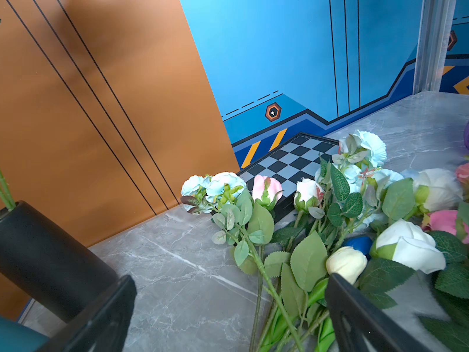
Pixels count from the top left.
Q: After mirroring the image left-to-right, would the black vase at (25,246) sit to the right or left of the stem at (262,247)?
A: Right
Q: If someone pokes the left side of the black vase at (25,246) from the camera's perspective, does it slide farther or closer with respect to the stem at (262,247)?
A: Closer
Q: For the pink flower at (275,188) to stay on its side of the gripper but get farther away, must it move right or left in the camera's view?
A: Right
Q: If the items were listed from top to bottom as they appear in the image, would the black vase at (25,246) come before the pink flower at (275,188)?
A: No
